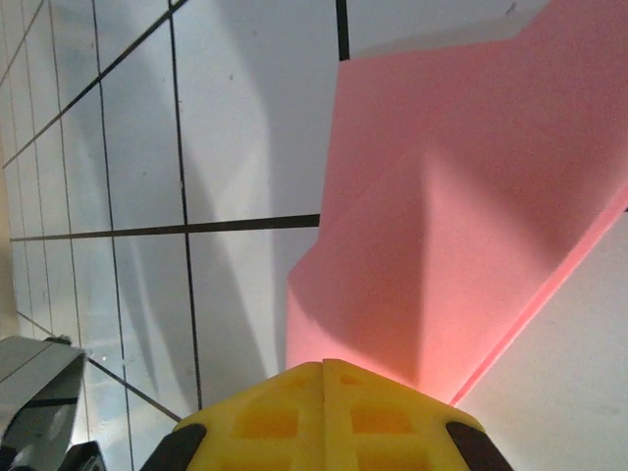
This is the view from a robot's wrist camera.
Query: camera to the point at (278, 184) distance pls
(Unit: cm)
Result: The estimated depth of the point at (278, 184) from the camera is 13.4 centimetres.
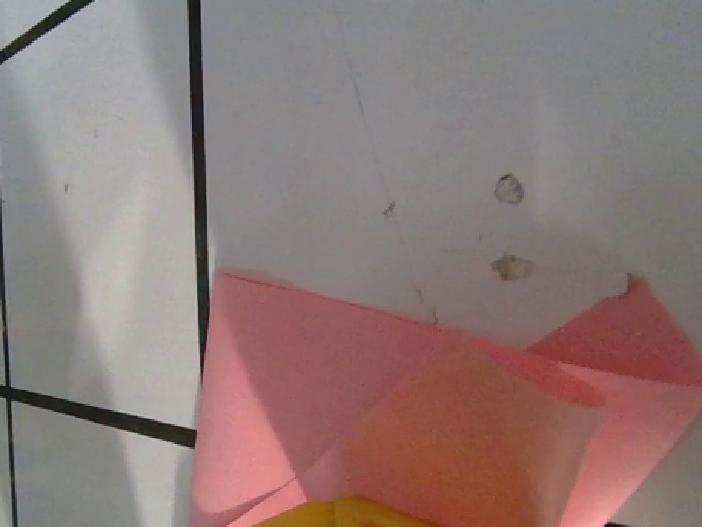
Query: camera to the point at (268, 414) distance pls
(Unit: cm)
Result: The estimated depth of the point at (268, 414) from the camera is 10.1 centimetres.
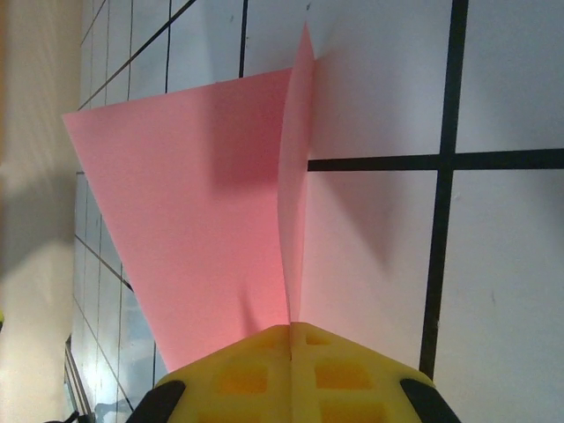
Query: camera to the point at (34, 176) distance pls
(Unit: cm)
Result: The estimated depth of the point at (34, 176) from the camera is 58.6 centimetres.
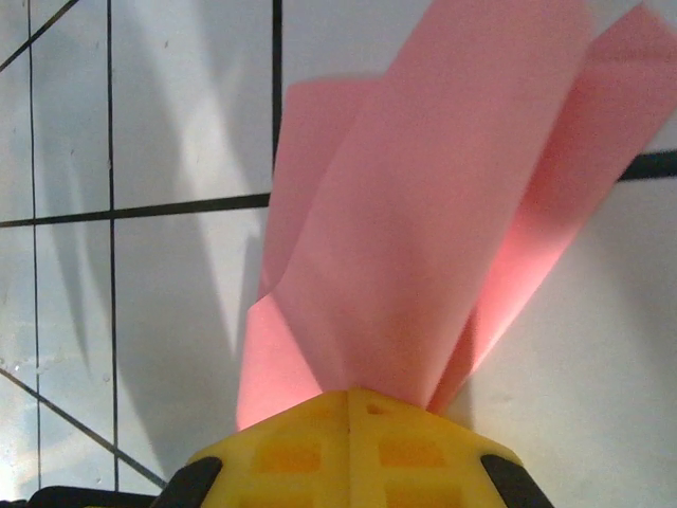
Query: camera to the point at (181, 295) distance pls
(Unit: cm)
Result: The estimated depth of the point at (181, 295) from the camera is 14.1 centimetres.
